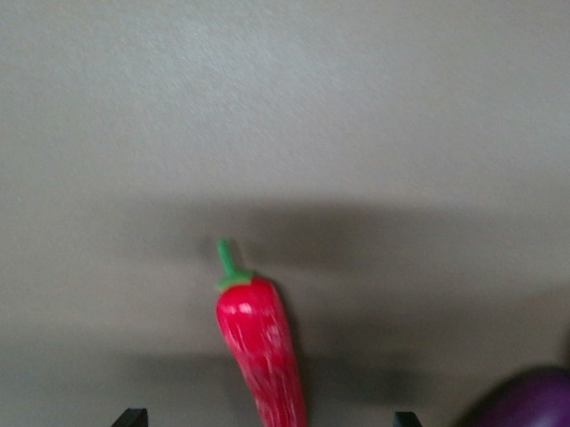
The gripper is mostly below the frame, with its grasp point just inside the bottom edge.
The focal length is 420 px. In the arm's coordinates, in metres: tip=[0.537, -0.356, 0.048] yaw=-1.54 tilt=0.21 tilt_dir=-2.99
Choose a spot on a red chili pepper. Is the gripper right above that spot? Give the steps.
Red chili pepper: pixel (265, 374)
Spot straight below the gripper: (274, 373)
Offset right in the picture ≈ -0.004 m
Offset up in the picture ≈ -0.001 m
Picture right, in the arm's axes = (cos(yaw), sin(yaw)) = (cos(-1.54), sin(-1.54)) = (0.031, -1.000)
Picture up, in the arm's axes = (-sin(yaw), cos(yaw)) = (1.000, 0.031)
Move = offset right × picture right + offset up × picture up = -0.004 × (0.031, -1.000) + (-0.001) × (1.000, 0.031) = (-0.001, 0.004) m
Target = tip + move = (0.537, -0.356) + (-0.001, 0.004) = (0.536, -0.352) m
Length of the move = √((-0.001)² + 0.004²) = 0.004 m
Lined up (within 0.02 m)? 0.004 < 0.02, so yes
